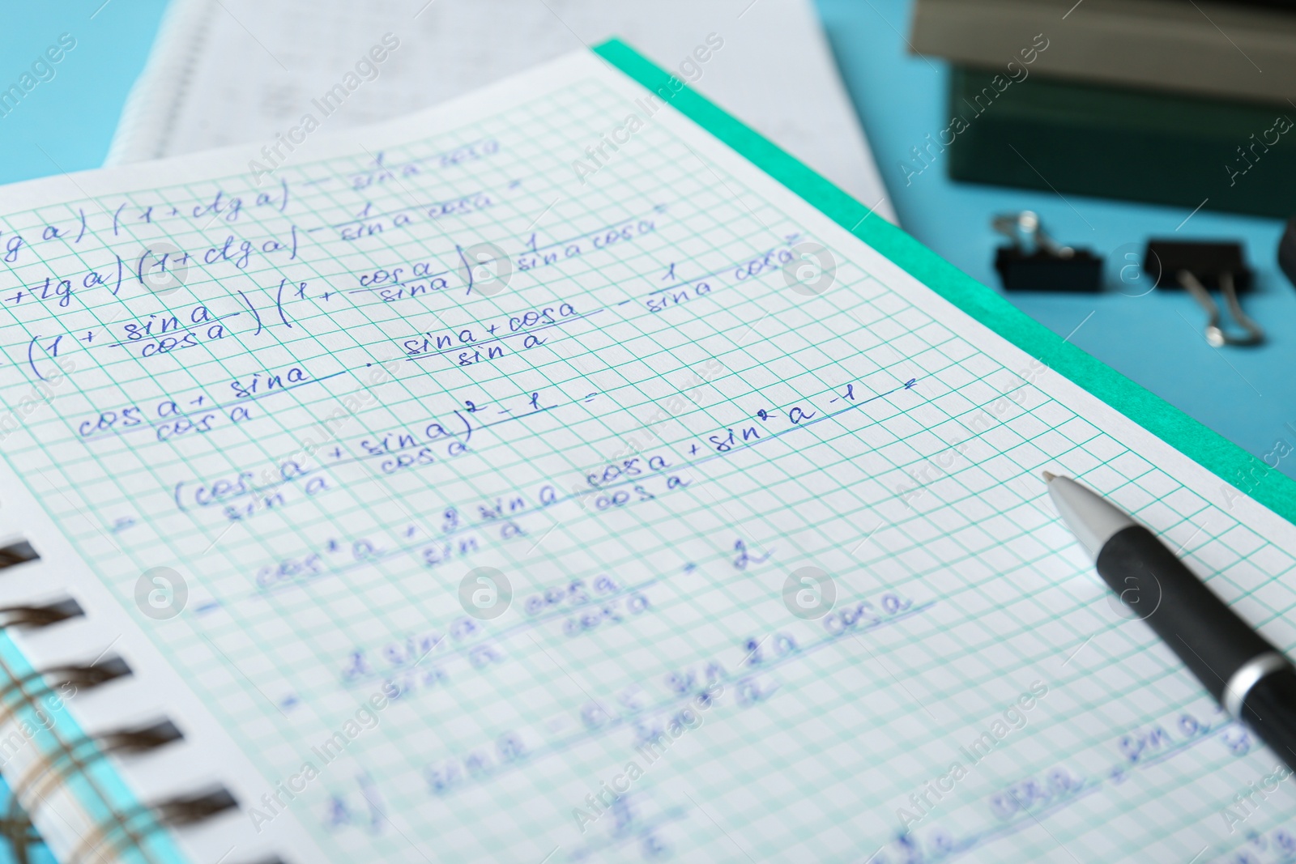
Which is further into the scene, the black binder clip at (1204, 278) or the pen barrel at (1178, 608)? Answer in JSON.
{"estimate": "black binder clip"}
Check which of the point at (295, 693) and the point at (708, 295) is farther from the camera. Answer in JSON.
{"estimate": "point at (708, 295)"}
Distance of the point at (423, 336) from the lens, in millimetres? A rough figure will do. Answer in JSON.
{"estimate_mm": 280}
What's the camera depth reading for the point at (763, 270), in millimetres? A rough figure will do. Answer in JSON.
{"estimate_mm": 301}
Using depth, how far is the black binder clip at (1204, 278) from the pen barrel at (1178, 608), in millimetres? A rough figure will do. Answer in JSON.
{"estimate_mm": 123}
